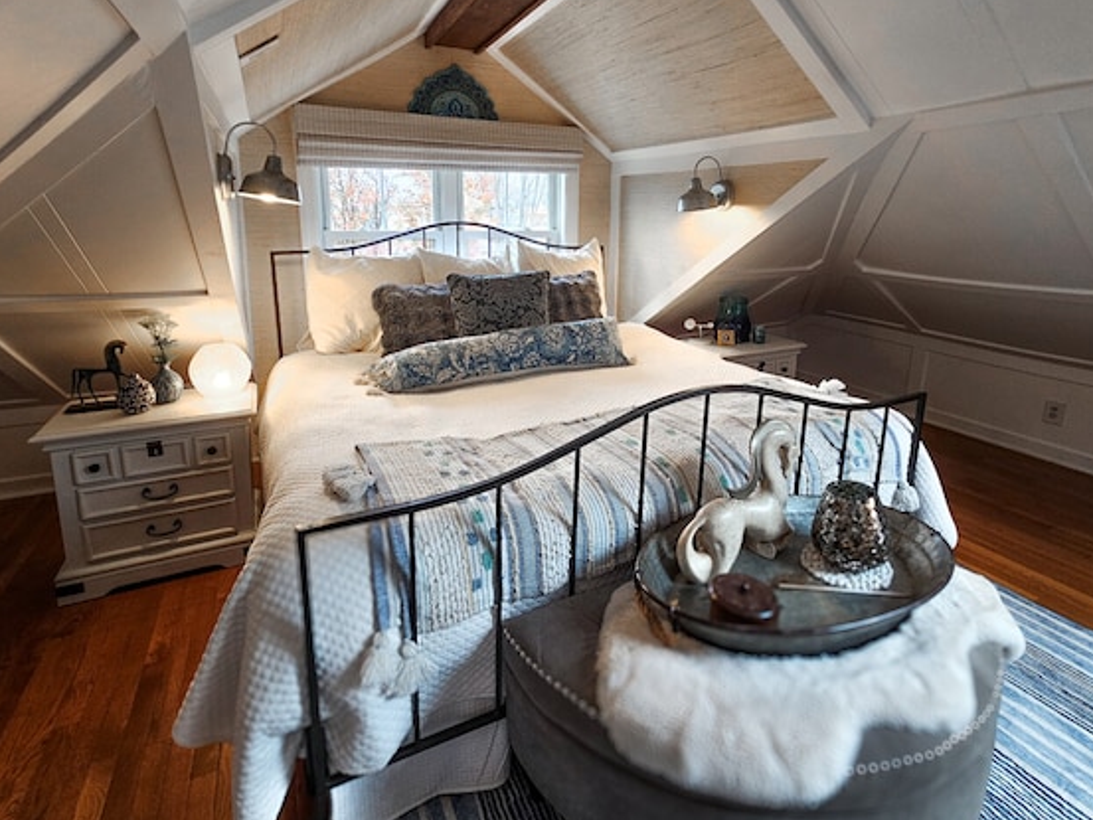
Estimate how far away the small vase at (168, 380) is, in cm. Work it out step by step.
Edge pixels: (166, 360), (166, 404)
Actual span ≈ 16.2 cm
Apparent span = 404 − 360 = 44 px
Focal length ≈ 710 px
Distance = focal length × actual span ÷ apparent span = 710 × 16.2 ÷ 44 = 261.4 cm
